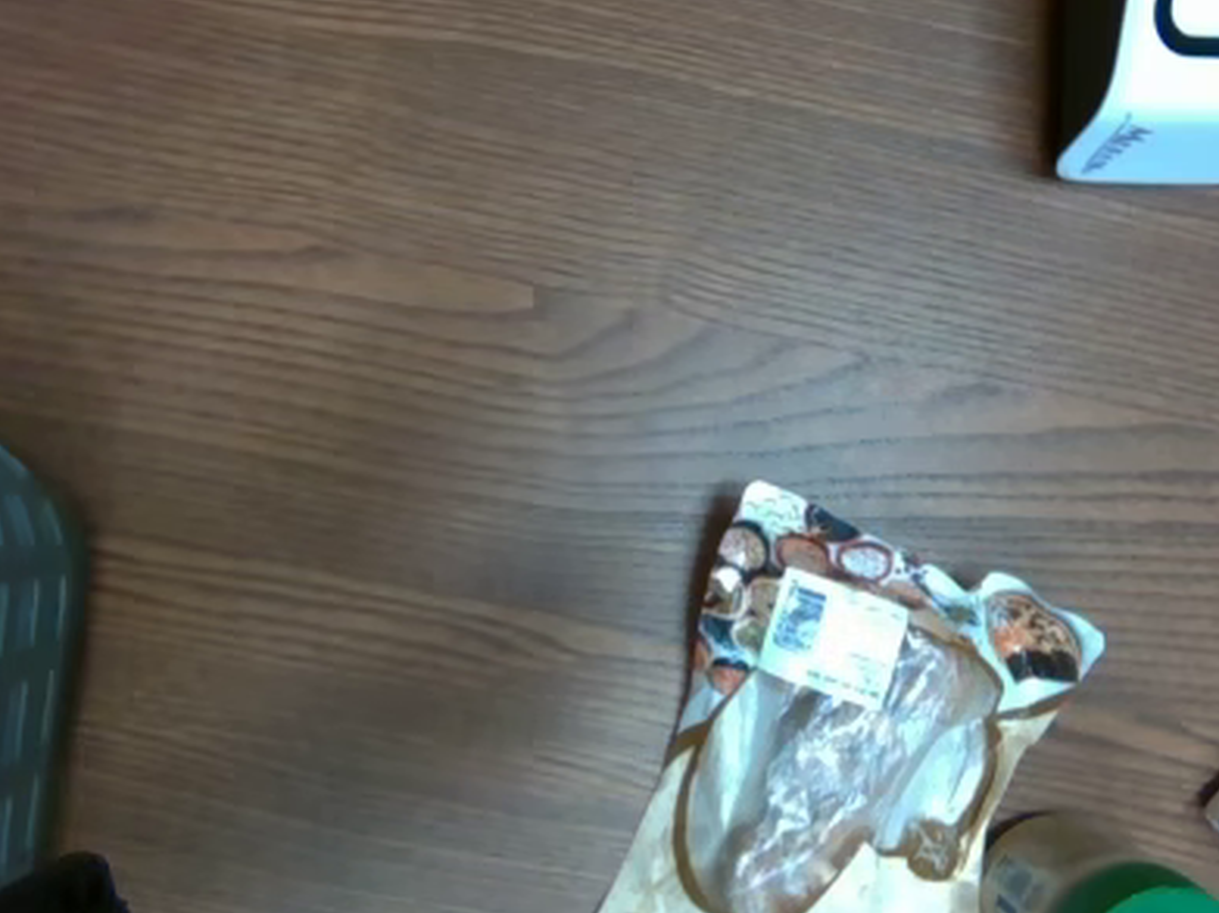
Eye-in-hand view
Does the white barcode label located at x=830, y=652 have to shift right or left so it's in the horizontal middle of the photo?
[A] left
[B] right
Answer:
[A]
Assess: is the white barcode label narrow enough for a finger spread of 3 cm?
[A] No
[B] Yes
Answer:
[A]
